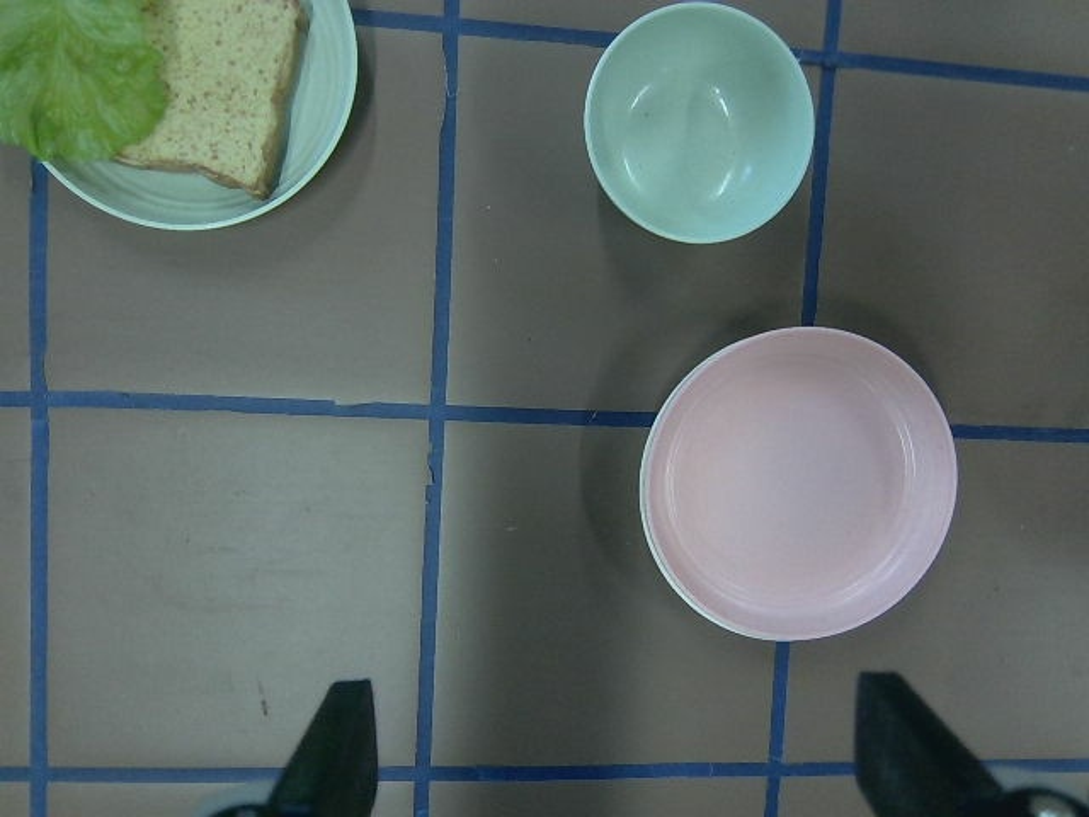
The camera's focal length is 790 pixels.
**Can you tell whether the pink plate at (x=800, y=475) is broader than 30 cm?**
No.

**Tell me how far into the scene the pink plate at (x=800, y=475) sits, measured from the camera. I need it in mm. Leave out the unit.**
527

